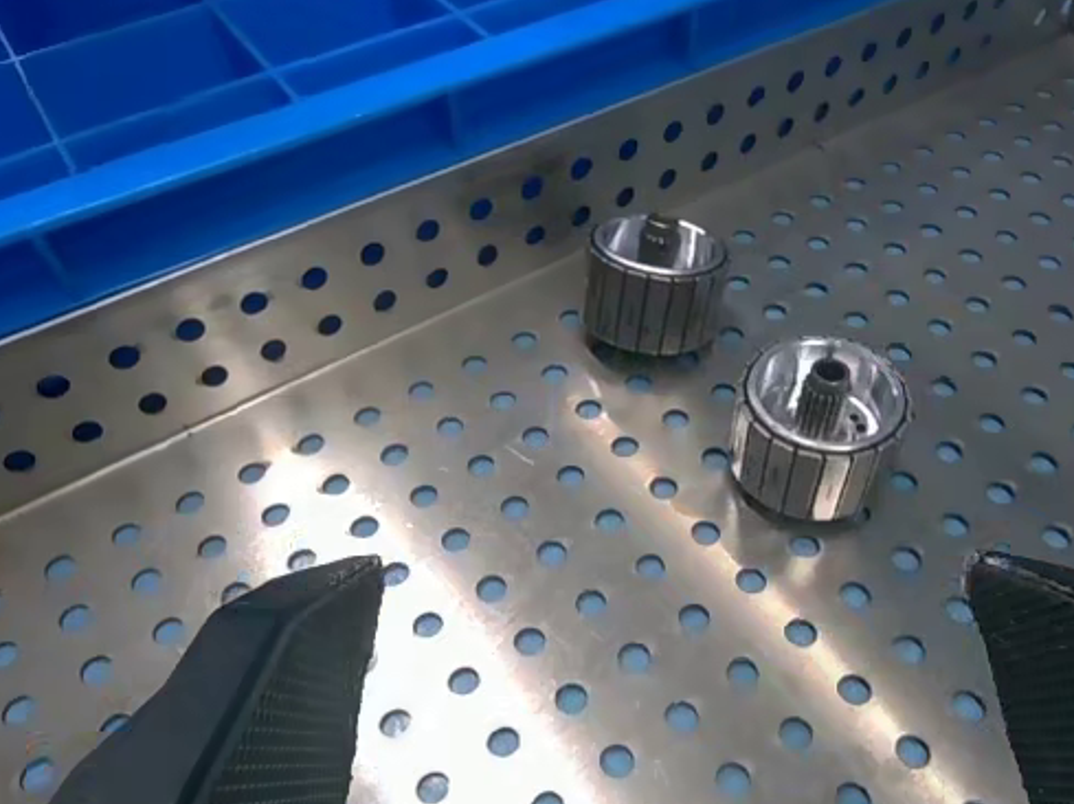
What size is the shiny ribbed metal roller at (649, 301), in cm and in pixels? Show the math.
True size ~ 3.7 cm
Edges: (640, 351), (665, 217)
Size in the image = sqrt((665 - 640)**2 + (351 - 217)**2) = 136 px
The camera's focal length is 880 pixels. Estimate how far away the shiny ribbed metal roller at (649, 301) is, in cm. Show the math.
Depth = focal length * true size / size in the image = 880 * 3.7 / 136 = 23.9 cm
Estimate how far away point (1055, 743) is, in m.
0.09
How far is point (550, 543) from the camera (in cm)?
21.3
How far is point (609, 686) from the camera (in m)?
0.19
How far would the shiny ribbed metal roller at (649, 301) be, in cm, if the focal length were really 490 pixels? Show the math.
Depth = focal length * true size / size in the image = 490 * 3.7 / 136 = 13.3 cm
